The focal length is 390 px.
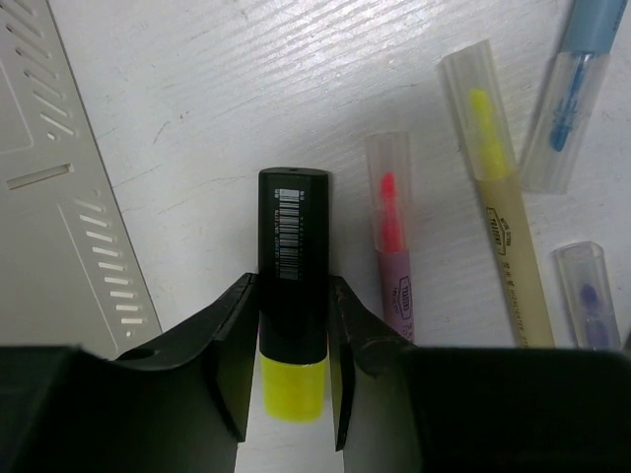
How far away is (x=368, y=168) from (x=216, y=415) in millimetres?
89

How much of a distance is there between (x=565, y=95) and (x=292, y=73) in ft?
0.26

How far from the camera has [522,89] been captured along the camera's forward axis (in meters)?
0.11

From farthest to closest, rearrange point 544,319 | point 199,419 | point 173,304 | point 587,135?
point 173,304
point 544,319
point 587,135
point 199,419

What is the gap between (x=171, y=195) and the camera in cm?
14.9

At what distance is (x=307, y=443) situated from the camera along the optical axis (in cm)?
18.9

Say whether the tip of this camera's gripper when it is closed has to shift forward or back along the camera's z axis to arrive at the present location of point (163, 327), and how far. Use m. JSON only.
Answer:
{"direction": "forward", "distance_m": 0.027}

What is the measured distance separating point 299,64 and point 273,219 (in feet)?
0.17

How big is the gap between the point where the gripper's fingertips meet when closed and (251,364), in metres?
0.04

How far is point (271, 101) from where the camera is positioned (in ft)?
0.42

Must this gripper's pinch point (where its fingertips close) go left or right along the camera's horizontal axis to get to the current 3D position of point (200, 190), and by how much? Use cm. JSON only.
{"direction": "left", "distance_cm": 3.5}

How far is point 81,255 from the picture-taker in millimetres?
136

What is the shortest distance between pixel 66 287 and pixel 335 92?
0.11 metres

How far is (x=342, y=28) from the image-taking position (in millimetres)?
117

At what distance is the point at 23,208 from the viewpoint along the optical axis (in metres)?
0.12

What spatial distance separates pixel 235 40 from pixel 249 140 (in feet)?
0.10

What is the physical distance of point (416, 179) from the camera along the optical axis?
0.425ft

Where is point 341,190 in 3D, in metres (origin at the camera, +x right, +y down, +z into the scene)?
(0.012, -0.017, 0.136)

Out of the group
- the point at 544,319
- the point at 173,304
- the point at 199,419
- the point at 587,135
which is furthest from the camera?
the point at 173,304

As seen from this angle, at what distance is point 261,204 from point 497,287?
8.9 centimetres

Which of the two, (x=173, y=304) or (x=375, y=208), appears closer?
(x=375, y=208)

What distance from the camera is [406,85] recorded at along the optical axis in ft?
0.39

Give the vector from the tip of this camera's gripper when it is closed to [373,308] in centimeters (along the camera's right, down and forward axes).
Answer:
(3.1, 1.0, 0.1)

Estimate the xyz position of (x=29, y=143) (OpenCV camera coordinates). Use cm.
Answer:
(-8.7, -3.0, 11.9)

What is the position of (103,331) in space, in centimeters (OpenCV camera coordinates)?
(-7.6, 3.4, 14.3)

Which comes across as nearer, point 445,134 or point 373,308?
point 445,134

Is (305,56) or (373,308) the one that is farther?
(373,308)
